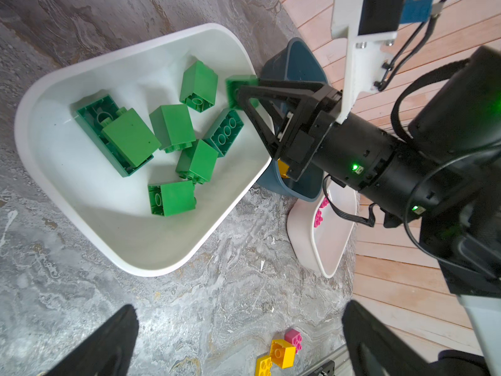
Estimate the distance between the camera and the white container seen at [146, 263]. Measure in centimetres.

18.6 cm

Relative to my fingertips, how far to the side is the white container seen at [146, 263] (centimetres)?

8.0 cm left

